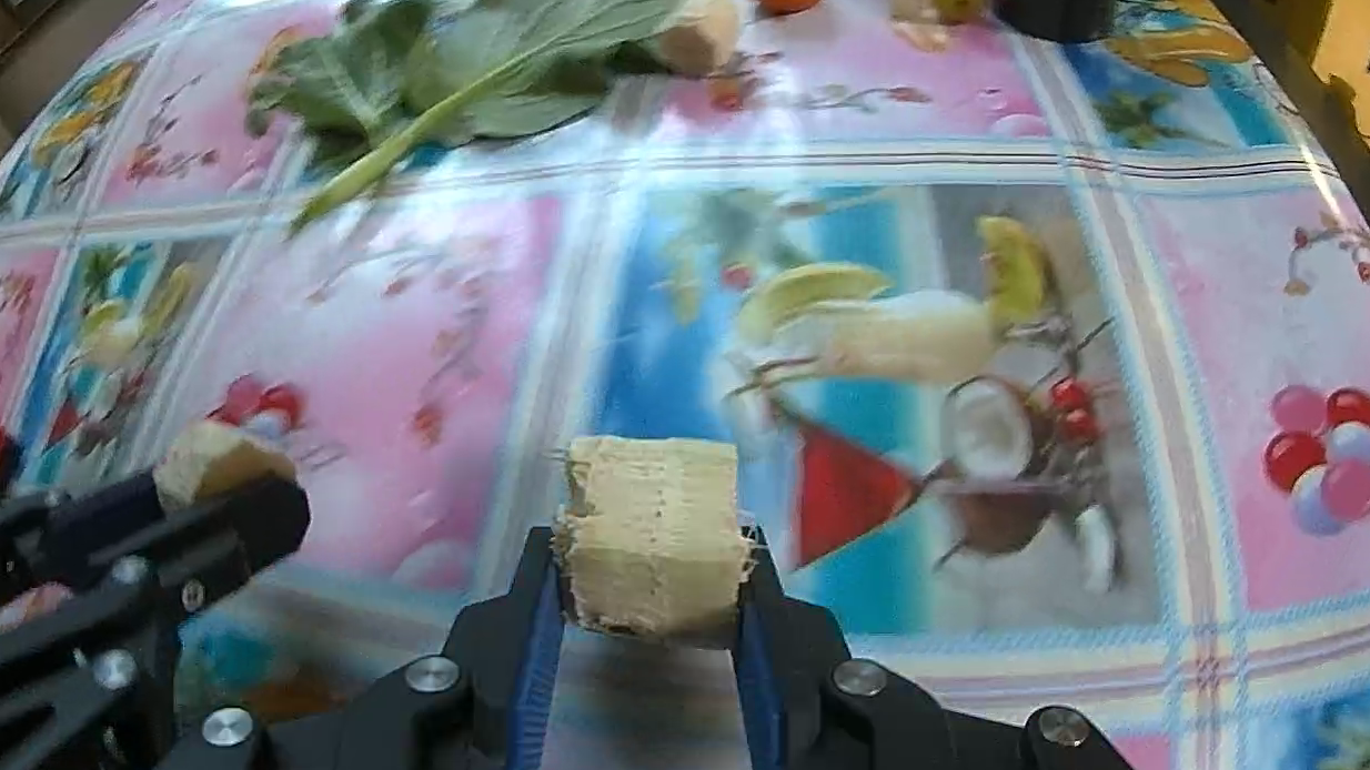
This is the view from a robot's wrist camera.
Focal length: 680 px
How wide is the pale cane chunk at <651, 546> from the gripper's point of view, in centimetres? No need to be exact. Leave out the unit.
3
